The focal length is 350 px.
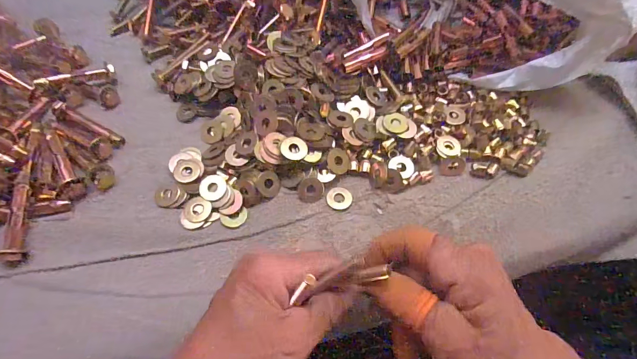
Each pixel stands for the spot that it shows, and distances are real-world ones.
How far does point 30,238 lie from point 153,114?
13.5cm

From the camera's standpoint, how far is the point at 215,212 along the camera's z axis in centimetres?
27.6

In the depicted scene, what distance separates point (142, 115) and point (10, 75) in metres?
0.116

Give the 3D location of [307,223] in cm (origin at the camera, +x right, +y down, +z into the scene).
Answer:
(-0.9, 3.4, 27.7)

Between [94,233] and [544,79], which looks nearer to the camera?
[94,233]

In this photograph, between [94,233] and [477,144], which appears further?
[477,144]

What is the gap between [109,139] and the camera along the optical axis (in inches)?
11.72

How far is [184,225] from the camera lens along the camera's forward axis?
0.272 metres

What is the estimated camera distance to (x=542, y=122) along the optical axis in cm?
31.6

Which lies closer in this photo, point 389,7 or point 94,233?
point 94,233

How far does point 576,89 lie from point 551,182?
9.7 cm

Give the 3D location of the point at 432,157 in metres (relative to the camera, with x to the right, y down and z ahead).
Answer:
(0.096, -0.018, 0.298)

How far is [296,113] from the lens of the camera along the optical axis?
286mm

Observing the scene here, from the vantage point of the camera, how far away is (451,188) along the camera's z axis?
295mm

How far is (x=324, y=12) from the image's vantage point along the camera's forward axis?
0.325m

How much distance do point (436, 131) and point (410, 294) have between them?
0.162m

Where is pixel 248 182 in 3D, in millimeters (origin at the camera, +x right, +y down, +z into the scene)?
(-56, 2, 280)

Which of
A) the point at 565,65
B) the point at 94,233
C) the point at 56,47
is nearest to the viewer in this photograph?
the point at 94,233

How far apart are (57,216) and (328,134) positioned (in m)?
0.216

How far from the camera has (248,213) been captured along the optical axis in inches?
10.99

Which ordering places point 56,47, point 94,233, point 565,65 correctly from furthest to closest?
point 56,47 > point 565,65 > point 94,233

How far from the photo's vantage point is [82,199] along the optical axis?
0.902 feet

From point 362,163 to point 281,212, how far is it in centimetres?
7.9
